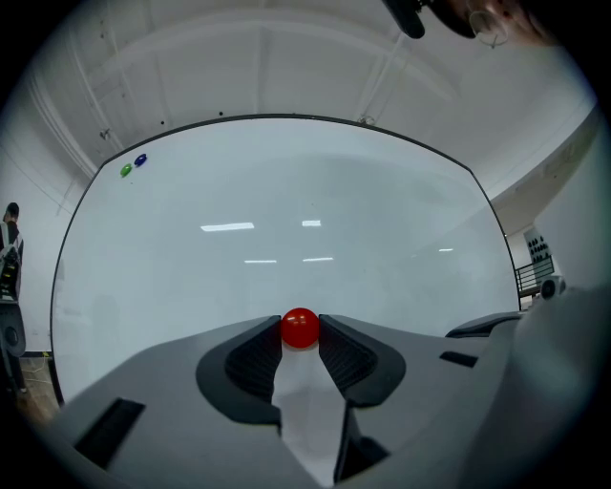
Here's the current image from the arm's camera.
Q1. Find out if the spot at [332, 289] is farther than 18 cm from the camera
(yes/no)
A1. no

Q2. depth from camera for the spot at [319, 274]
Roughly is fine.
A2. 12 cm

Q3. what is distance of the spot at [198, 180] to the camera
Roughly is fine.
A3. 15 cm

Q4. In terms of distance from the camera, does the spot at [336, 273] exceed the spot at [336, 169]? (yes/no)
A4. no

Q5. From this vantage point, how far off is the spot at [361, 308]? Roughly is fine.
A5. 12 cm

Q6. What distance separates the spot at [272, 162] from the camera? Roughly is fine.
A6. 17 cm

